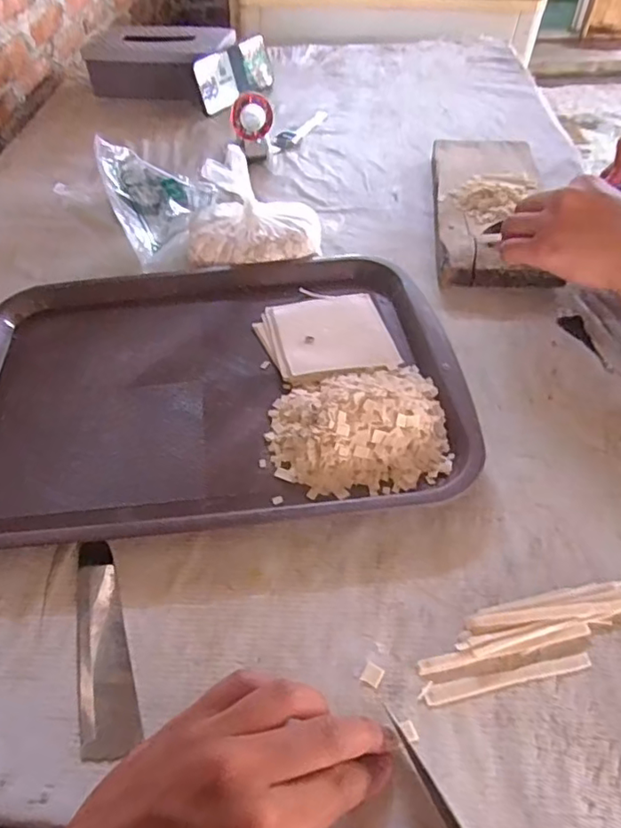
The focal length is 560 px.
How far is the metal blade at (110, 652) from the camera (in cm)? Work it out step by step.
Endpoints: (99, 541), (113, 761)
True size ~ 13.8 cm
Apparent size = sqrt((113 - 99)**2 + (761 - 541)**2) = 220 px
Depth = focal length * true size / apparent size = 560 * 13.8 / 220 = 35.1 cm
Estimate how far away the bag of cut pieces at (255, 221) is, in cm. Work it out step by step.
Endpoints: (188, 228), (321, 228)
True size ~ 14.1 cm
Apparent size = 321 - 188 = 133 px
Depth = focal length * true size / apparent size = 560 * 14.1 / 133 = 59.4 cm
